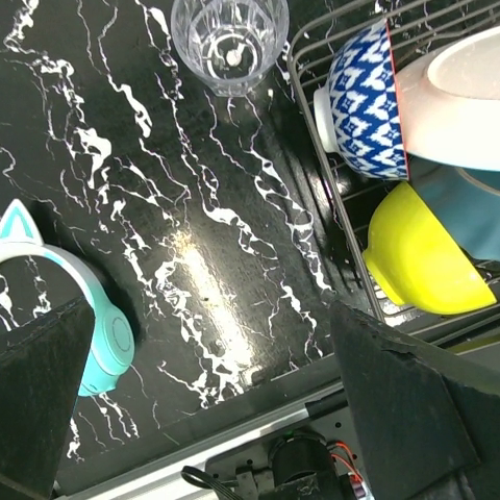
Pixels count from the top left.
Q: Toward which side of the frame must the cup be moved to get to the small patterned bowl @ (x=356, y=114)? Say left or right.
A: right
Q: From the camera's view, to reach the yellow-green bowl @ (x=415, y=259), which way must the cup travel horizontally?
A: right
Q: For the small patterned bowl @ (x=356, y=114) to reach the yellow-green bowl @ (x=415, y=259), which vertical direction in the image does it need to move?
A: down
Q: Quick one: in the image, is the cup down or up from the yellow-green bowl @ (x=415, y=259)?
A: up
